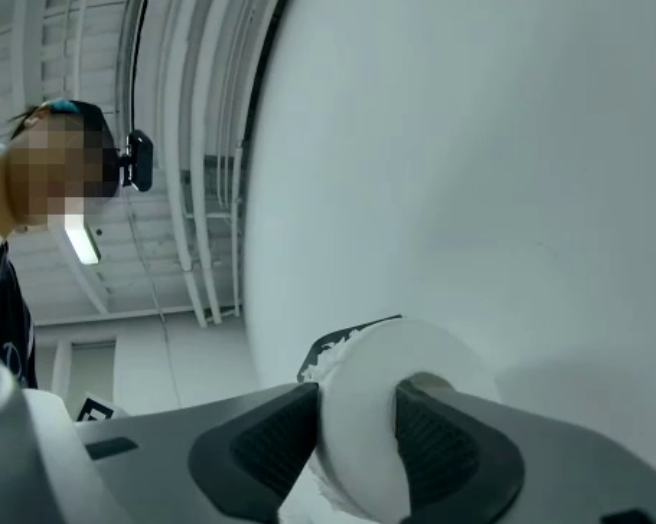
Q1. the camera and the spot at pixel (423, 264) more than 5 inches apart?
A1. Yes

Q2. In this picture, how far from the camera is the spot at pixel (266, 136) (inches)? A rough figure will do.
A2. 36 inches

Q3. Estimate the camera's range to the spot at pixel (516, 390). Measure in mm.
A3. 108 millimetres

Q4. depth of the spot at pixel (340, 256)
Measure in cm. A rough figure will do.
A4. 34 centimetres

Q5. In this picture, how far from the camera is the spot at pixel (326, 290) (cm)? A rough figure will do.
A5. 39 centimetres

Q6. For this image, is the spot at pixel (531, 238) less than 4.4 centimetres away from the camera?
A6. No

